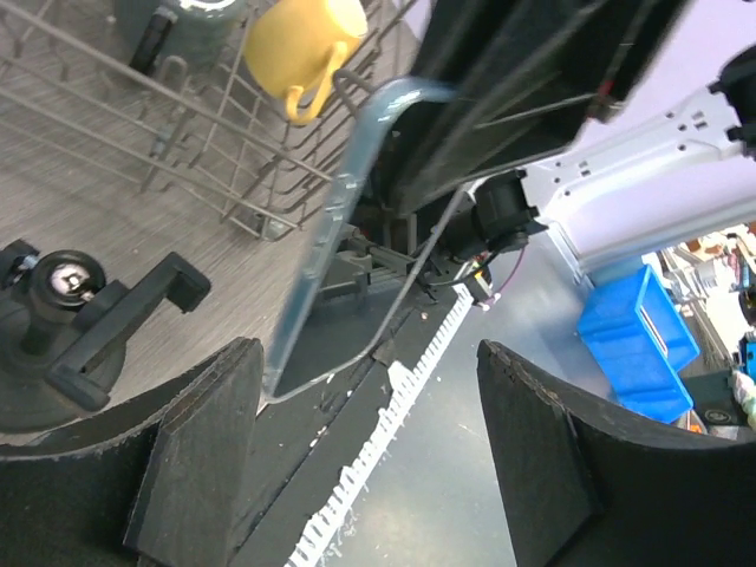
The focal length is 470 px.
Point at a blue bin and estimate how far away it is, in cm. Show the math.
Pixel: (639, 339)
Endpoints: (606, 285), (683, 414)
Size in pixels = √((683 − 606)² + (414 − 285)²) = 150 px
True size ≈ 25.0 cm
Distance = focal length × true size ÷ size in pixels = 470 × 25.0 ÷ 150 = 78.3 cm
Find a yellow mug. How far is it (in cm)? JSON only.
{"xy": [302, 40], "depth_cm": 40.9}
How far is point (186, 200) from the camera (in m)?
0.422
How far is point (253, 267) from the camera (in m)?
0.447
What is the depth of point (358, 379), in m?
0.491
